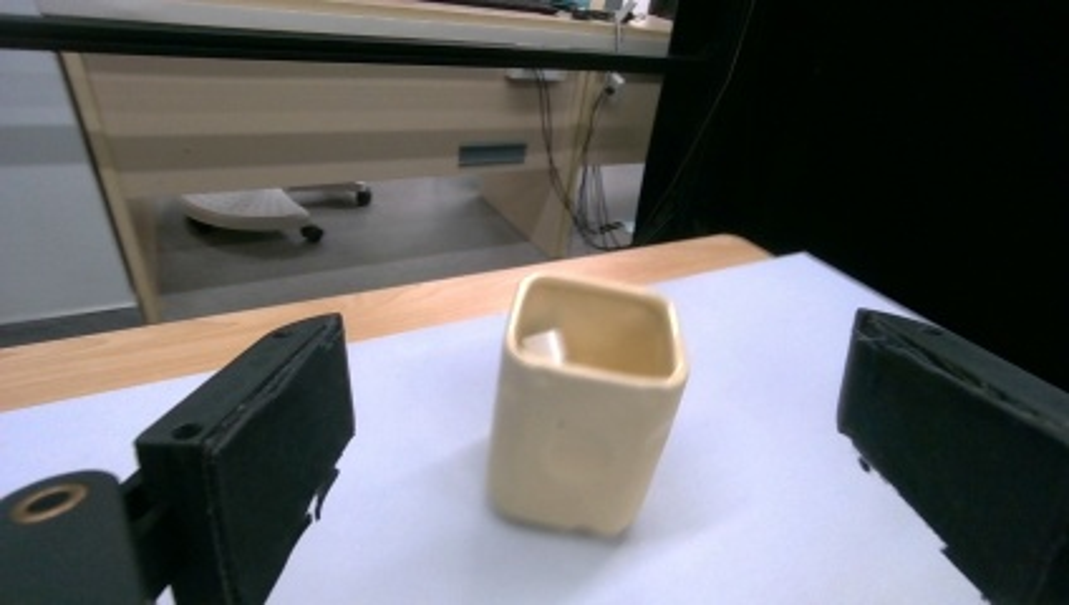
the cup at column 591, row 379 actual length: 5.1 in
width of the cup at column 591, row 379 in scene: 3.1 in
